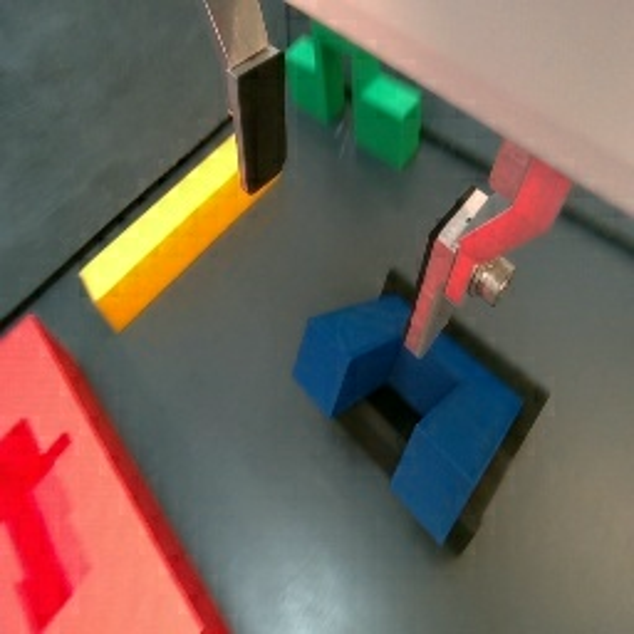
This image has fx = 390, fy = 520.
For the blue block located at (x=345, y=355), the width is 4.9 centimetres.
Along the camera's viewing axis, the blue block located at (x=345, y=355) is 19.7 centimetres out.
